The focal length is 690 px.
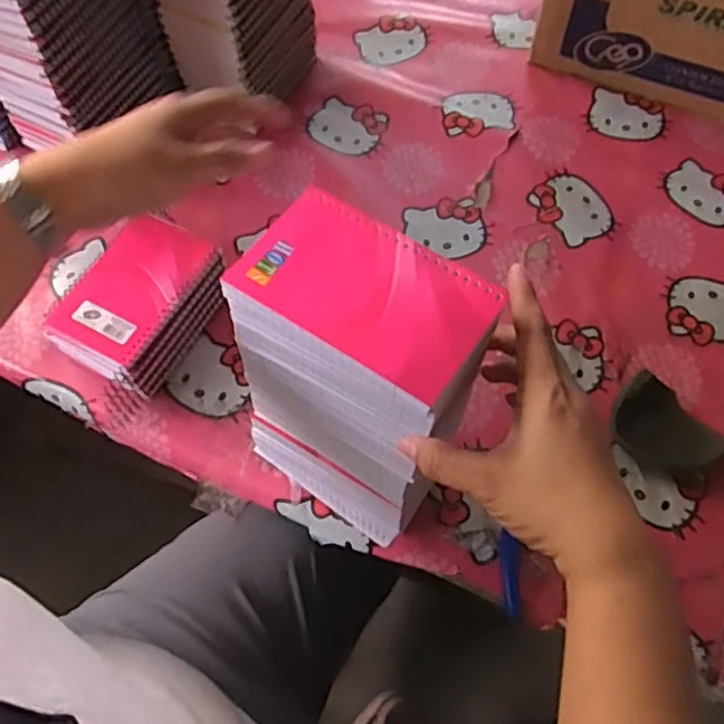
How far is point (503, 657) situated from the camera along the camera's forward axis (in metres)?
0.966

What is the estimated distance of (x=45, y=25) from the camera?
21.69 inches

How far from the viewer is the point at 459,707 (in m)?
0.925

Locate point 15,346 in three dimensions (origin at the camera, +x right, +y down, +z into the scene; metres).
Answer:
(-0.304, -0.013, 0.603)

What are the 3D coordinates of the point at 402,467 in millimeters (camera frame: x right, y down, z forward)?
(25, 65, 422)

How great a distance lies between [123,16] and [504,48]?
0.413 meters

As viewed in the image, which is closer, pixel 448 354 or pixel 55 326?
pixel 448 354

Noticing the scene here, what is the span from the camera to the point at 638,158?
2.323 feet

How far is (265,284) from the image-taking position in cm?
36.6

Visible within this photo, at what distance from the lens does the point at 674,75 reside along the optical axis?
0.707m

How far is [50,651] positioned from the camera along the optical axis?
0.259 metres

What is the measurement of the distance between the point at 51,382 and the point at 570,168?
1.759 ft

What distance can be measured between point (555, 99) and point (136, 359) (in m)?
0.520

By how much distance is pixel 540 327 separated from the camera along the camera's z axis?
36.7cm

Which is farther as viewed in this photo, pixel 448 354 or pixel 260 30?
pixel 260 30

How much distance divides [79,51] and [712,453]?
2.040 ft

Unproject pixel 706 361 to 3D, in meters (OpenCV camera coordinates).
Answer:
(0.300, 0.000, 0.600)

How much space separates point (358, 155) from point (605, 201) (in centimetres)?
25.3

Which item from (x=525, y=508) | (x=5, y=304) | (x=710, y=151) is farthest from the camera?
(x=710, y=151)

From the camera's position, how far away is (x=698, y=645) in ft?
1.609

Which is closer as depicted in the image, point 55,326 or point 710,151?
point 55,326

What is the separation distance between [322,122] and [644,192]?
337mm

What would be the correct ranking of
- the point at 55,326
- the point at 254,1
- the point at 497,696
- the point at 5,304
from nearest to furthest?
1. the point at 5,304
2. the point at 55,326
3. the point at 254,1
4. the point at 497,696
